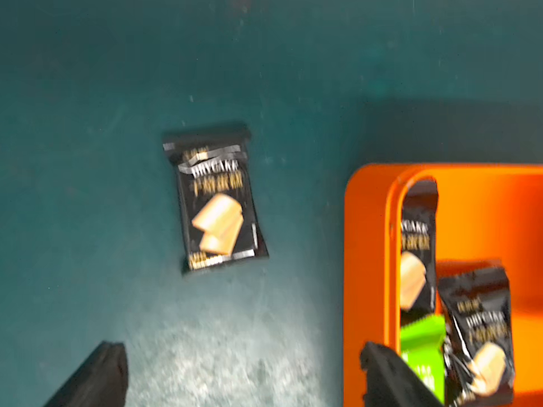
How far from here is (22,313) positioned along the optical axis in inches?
8.35

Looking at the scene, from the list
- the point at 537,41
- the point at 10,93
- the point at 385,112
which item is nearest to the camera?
the point at 10,93

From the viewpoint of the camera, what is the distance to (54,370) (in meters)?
0.219

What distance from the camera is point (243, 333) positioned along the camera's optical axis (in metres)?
0.243

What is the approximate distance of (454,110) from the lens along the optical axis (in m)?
0.263

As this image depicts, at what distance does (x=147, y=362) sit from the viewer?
0.231 metres

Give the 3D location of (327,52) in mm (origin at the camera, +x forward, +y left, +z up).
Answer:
(239, -36, 93)

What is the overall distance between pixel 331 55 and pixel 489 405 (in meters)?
0.239

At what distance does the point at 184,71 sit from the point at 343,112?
104 millimetres

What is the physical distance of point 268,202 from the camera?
23.9 cm

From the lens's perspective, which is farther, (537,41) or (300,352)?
(537,41)

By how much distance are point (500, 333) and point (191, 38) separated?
26.5 centimetres

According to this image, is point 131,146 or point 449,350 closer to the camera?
point 131,146

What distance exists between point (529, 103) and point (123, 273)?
0.297 m

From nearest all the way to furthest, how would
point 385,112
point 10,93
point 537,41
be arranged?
point 10,93, point 385,112, point 537,41

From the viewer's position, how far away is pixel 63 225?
8.37 inches

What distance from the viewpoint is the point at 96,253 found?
0.218 metres

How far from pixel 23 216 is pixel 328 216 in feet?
0.598

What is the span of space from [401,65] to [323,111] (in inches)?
2.48

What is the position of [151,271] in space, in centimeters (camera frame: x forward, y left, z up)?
(22.6, 7.2, -3.7)

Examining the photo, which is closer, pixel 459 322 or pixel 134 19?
pixel 134 19

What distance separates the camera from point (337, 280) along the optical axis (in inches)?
10.00

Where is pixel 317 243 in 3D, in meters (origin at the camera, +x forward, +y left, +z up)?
(0.249, -0.028, -0.022)
